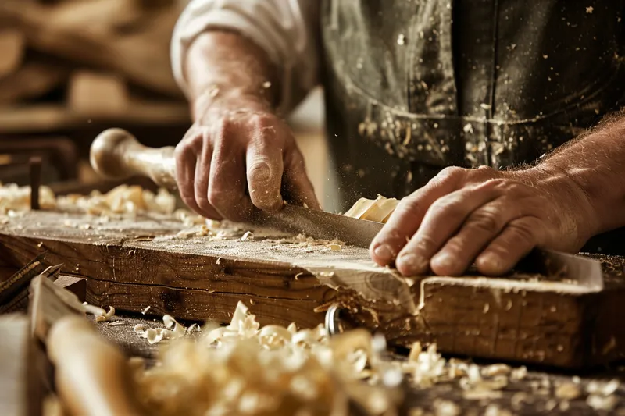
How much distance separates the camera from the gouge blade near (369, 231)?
The depth is 41.9 inches.
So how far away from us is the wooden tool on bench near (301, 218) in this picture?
44.3 inches from the camera.
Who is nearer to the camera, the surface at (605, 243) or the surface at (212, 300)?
The surface at (212, 300) is nearer the lens.
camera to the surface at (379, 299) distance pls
Looks like 37.4 inches.
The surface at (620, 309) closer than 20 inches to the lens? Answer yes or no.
No
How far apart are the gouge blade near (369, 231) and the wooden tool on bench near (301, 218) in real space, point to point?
Somewhere around 3.6 inches.
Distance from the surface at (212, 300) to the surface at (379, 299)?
About 6.9 inches, straight-line.
